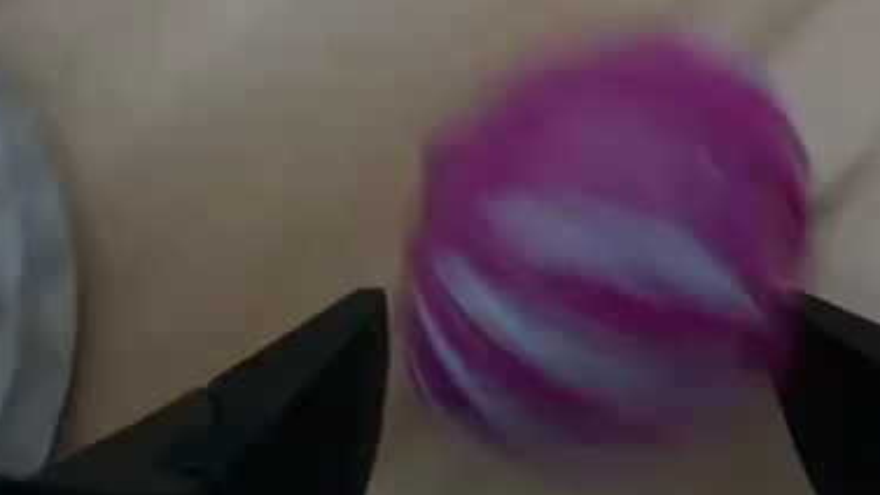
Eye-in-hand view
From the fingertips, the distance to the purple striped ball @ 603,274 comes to 0.7 in.
